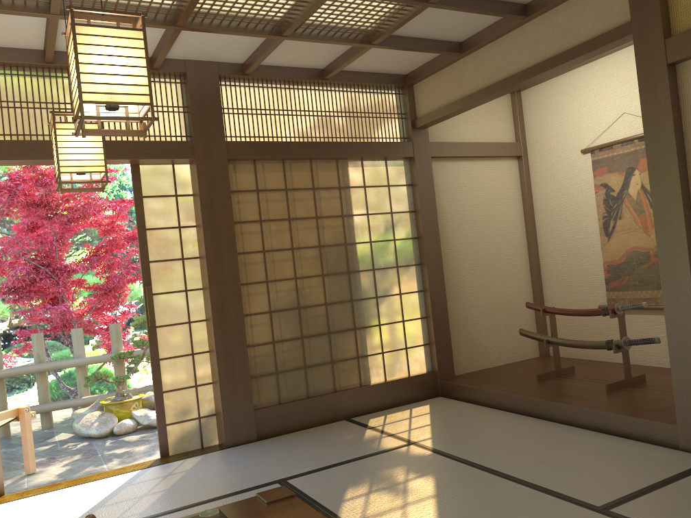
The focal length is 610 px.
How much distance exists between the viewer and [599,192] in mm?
5561

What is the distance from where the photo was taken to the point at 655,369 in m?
5.13

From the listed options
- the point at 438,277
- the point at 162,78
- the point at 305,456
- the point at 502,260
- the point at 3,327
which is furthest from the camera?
the point at 3,327

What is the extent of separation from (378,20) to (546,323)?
362 cm

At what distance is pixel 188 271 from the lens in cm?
479

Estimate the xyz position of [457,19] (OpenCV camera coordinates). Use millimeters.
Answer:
(822, -1757, 4455)

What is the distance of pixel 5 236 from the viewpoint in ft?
22.0

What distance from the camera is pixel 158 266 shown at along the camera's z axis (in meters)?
4.68

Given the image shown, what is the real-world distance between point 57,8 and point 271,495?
9.47ft

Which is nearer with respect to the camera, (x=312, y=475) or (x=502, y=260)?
(x=312, y=475)

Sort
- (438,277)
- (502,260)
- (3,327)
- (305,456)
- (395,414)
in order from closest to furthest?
(305,456) → (395,414) → (438,277) → (502,260) → (3,327)

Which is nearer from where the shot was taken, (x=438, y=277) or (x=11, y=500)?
(x=11, y=500)

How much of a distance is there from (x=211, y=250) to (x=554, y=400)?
2.80 m

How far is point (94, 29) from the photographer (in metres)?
1.89

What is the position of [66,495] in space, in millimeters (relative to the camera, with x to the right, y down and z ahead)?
(-1805, 1526, 3935)

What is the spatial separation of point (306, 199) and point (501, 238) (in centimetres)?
217

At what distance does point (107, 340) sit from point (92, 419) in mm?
2529

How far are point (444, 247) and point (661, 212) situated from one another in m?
2.46

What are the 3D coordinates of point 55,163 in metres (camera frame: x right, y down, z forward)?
(-1.46, -0.48, 3.06)

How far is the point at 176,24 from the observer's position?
3.83 metres

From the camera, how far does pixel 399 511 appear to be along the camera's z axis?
10.2 feet

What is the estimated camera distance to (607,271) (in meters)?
5.57

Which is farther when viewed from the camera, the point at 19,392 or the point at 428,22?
the point at 19,392
